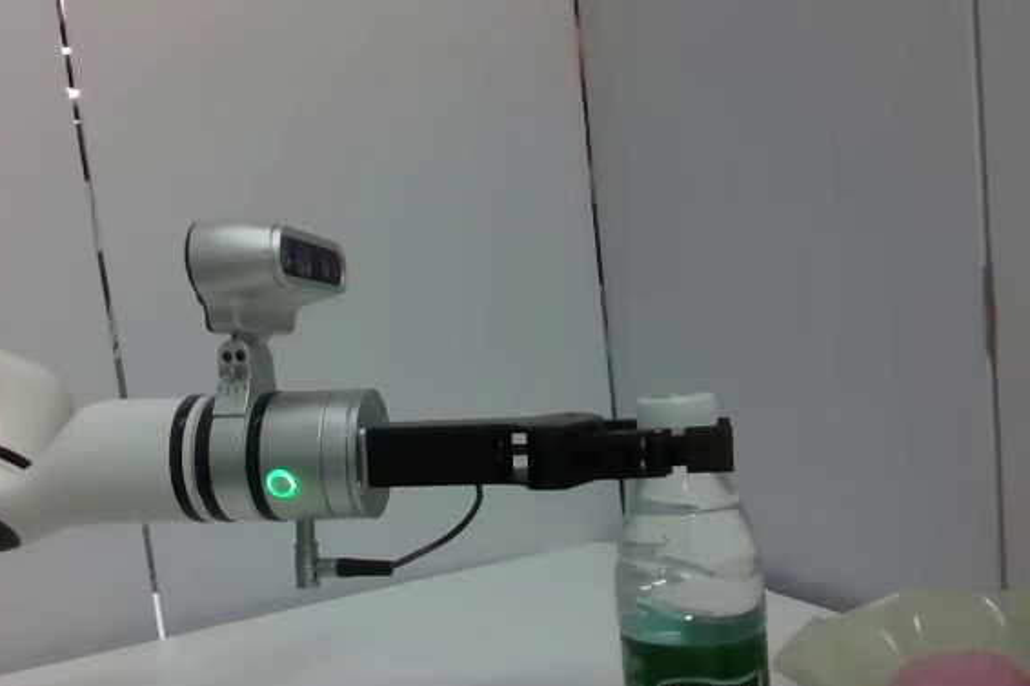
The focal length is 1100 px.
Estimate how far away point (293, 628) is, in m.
0.807
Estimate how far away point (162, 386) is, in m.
0.825
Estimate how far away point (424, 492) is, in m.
0.906
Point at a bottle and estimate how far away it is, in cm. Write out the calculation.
Pixel: (692, 614)
Opposite edges: (623, 662), (766, 652)
Apparent size = √((766 - 623)² + (662 - 652)²) = 143 px
True size ≈ 5.6 cm
Distance from the camera = focal length × true size / apparent size = 1100 × 5.6 / 143 = 43.1 cm
